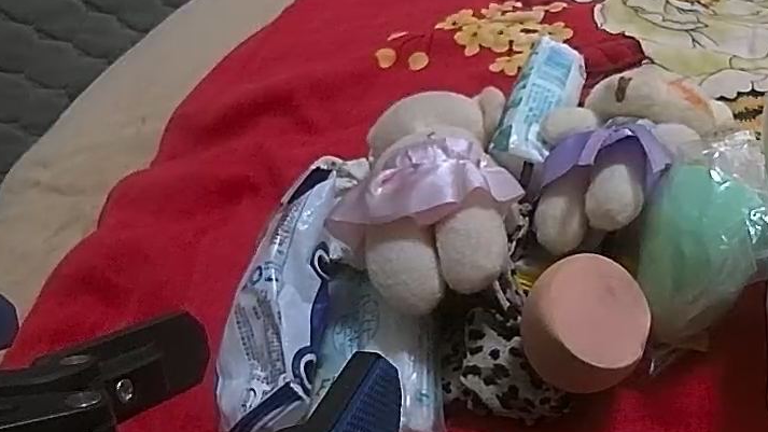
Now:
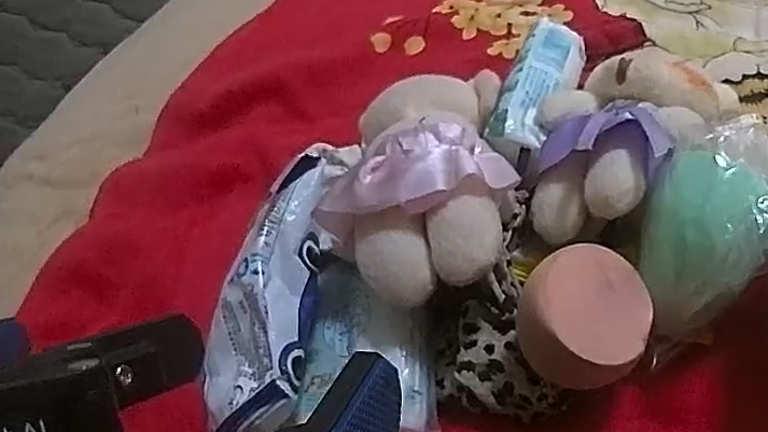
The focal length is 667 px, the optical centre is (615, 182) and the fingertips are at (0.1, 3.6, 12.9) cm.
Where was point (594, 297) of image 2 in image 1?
[595, 305]
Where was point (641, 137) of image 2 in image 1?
[640, 153]
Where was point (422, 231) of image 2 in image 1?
[431, 241]
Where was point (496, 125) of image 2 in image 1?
[500, 140]
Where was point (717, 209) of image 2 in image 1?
[713, 222]
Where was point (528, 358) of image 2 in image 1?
[532, 362]
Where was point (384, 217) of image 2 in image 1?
[394, 227]
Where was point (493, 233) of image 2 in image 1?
[499, 243]
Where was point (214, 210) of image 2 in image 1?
[224, 219]
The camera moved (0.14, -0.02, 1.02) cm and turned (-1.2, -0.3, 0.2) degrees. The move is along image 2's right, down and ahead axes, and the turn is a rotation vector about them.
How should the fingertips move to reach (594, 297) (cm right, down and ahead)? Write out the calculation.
Same point in image 1: (595, 305)
Lens distortion: small
Corrected for the turn = (595, 305) rotated by (1.2, 0.3, -0.2) degrees = (599, 291)
Disparity in y = 291 - 297 = -6 px, too small to triangulate
Estimated depth ≈ 18.0 cm
Right of the camera = (x - centre x) * depth / focal length = (594 - 615) * 18.0 / 667 = -0.6 cm
Down from the camera = (y - centre y) * depth / focal length = (297 - 182) * 18.0 / 667 = 3.1 cm
From the fingertips = (right, down, depth) - fingertips = (-0.6, 3.1, 18.0) - (0.1, 3.6, 12.9) = (-0.7, -0.5, 5.1) cm
Is that point where the fingertips would close? no
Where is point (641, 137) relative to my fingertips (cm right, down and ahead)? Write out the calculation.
Same point in image 1: (640, 153)
Lens distortion: small
Corrected for the turn = (640, 153) rotated by (1.2, 0.3, -0.2) degrees = (643, 139)
Disparity in x = 643 - 641 = 2 px, too small to triangulate
Estimated depth ≈ 20.7 cm
Right of the camera = (x - centre x) * depth / focal length = (641 - 615) * 20.7 / 667 = 0.8 cm
Down from the camera = (y - centre y) * depth / focal length = (137 - 182) * 20.7 / 667 = -1.4 cm
From the fingertips = (right, down, depth) - fingertips = (0.8, -1.4, 20.7) - (0.1, 3.6, 12.9) = (0.7, -5.0, 7.8) cm
Is that point where the fingertips would close? no
